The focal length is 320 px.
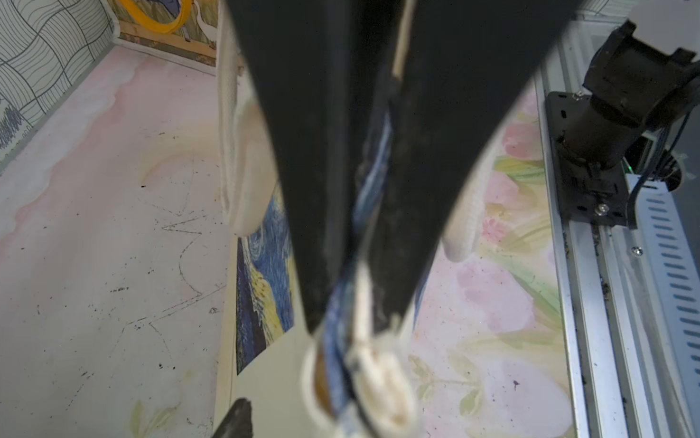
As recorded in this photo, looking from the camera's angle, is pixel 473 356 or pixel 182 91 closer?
pixel 473 356

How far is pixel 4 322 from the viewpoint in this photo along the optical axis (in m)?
0.290

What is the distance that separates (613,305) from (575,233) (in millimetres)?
76

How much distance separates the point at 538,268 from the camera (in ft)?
1.181

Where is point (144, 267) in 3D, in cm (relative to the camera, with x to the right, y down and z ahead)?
(-23.0, 5.1, 33.1)

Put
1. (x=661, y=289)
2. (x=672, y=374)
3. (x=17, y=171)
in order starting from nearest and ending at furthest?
(x=672, y=374), (x=661, y=289), (x=17, y=171)

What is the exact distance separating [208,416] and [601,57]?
0.473m

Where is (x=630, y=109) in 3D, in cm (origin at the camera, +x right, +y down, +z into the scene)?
(25.5, -9.3, 33.3)

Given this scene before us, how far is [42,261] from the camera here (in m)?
0.326

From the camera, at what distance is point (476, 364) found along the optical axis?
0.304 m

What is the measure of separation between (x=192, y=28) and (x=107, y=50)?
20.3 cm

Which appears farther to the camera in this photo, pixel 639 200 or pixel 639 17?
pixel 639 200

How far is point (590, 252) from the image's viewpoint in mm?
374

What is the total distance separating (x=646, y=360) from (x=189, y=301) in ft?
1.433

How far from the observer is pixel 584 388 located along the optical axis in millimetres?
306

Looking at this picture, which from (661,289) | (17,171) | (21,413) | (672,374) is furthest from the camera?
(17,171)

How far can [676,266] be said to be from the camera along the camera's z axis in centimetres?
36.6

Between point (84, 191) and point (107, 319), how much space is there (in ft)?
0.589

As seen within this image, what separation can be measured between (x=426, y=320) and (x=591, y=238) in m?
0.210

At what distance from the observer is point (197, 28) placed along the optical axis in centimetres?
49.4

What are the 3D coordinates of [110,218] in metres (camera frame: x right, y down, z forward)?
(-0.294, -0.001, 0.361)

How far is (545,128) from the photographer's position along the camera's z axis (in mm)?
468

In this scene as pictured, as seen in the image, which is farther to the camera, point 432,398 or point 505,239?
point 505,239
